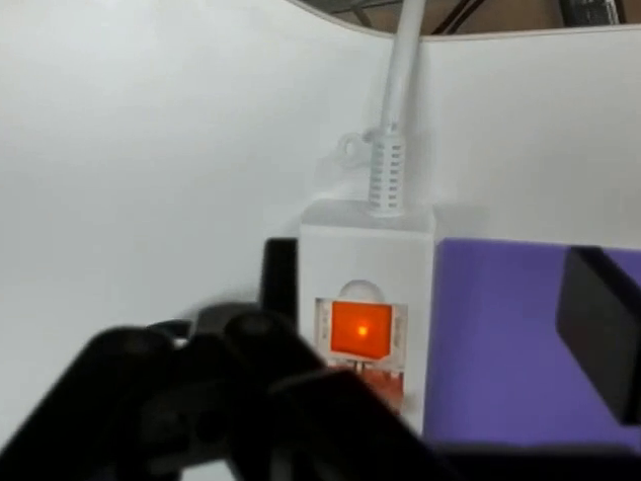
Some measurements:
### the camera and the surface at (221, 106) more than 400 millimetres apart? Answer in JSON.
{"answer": false}

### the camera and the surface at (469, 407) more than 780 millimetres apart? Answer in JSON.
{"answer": false}

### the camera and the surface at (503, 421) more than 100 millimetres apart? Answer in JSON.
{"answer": true}

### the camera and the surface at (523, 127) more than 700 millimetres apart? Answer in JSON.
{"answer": false}

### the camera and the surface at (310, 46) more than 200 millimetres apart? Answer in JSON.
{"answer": true}

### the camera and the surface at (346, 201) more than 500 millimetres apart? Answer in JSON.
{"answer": false}

